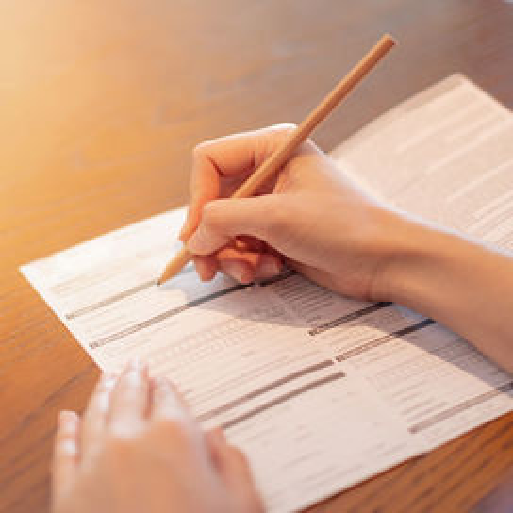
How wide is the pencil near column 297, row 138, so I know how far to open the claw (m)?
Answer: 0.006 metres
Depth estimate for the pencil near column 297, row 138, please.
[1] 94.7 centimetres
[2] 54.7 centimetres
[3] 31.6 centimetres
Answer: 2
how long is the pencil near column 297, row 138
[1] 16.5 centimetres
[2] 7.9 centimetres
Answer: 1
